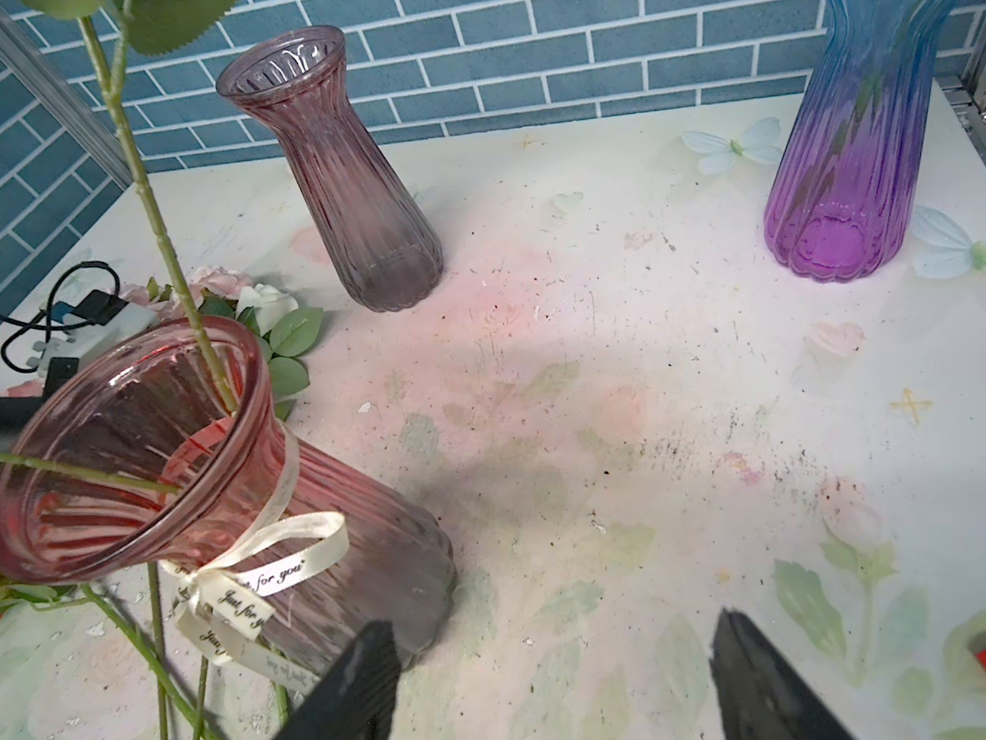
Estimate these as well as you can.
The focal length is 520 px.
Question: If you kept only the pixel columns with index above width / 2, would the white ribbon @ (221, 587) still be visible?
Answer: no

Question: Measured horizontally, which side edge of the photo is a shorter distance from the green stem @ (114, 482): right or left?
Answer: left

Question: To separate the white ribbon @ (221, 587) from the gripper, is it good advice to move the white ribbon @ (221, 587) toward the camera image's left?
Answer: yes

